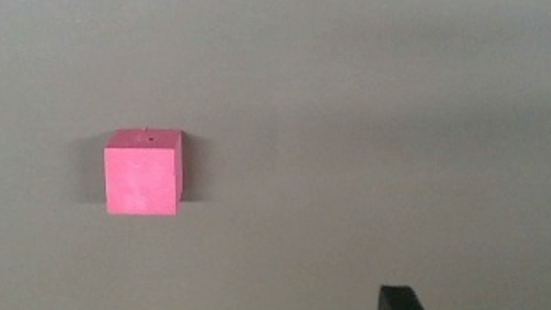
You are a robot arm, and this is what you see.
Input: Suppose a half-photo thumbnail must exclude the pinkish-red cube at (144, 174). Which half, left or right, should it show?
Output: right
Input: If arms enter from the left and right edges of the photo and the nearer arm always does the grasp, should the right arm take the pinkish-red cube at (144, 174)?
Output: no
